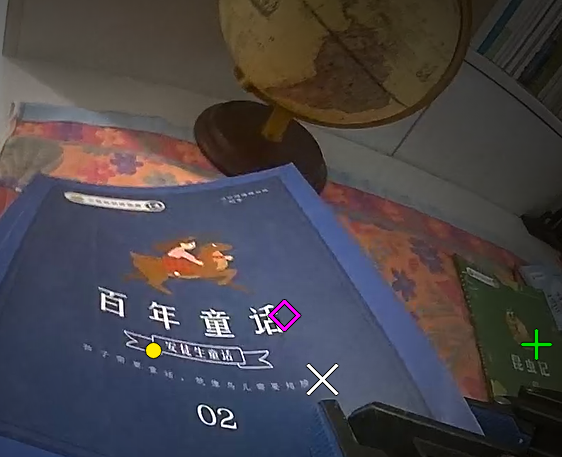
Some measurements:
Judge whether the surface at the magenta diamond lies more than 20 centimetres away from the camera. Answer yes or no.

No.

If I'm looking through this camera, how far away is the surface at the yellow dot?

~12.4 centimetres.

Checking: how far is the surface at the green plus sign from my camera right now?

~41.2 centimetres.

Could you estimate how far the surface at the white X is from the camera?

~13.7 centimetres.

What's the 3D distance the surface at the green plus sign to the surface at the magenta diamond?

~38.8 centimetres.

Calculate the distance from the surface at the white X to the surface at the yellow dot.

~5.6 centimetres.

